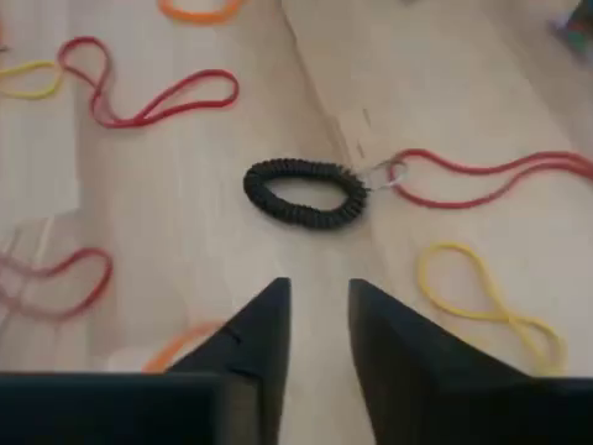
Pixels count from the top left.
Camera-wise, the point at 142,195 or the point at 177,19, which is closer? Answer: The point at 142,195
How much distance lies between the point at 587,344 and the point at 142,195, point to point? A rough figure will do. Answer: Around 8 inches
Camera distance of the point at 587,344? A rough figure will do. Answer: Around 7 inches
